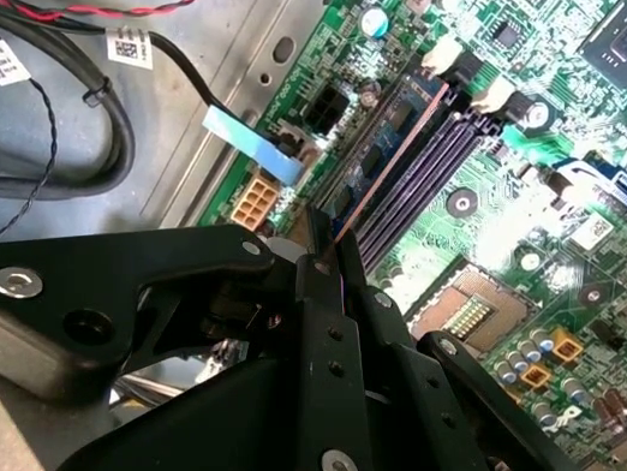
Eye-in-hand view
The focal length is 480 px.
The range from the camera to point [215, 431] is 67 mm.
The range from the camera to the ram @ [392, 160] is 166 mm.
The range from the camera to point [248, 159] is 174 mm.
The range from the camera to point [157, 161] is 188 mm.
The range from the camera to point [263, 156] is 155 mm.
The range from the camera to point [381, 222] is 180 mm.
